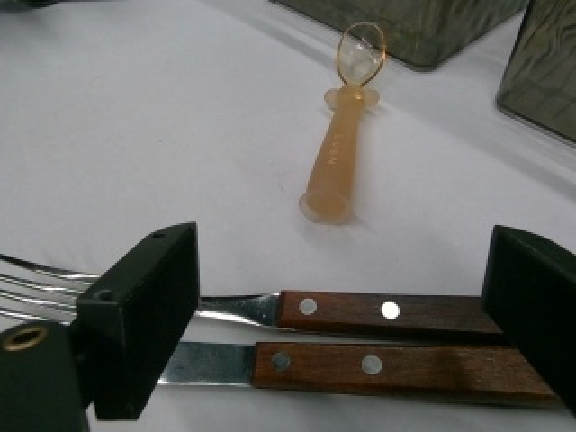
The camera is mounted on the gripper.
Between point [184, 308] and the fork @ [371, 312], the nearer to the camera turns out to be point [184, 308].
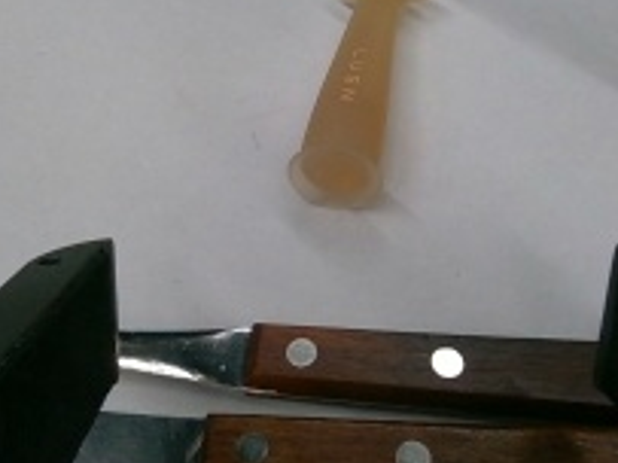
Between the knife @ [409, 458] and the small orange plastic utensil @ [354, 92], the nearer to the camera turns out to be the knife.
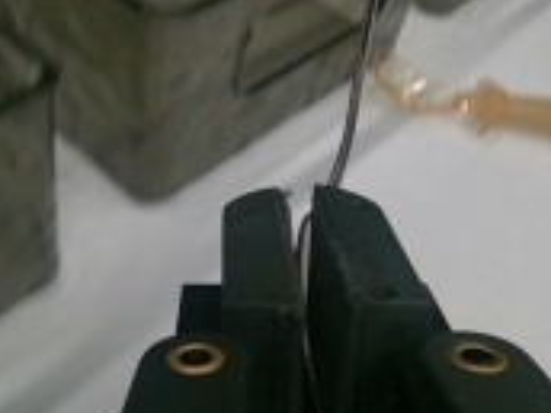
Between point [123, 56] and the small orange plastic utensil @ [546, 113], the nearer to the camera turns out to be point [123, 56].
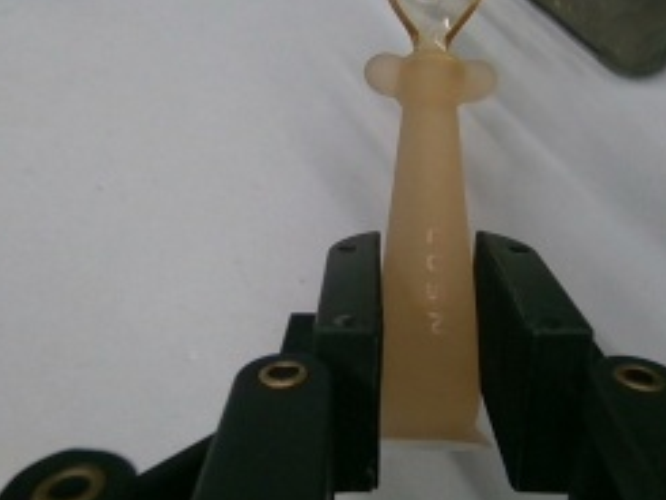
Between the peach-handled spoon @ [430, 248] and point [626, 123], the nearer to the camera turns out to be the peach-handled spoon @ [430, 248].
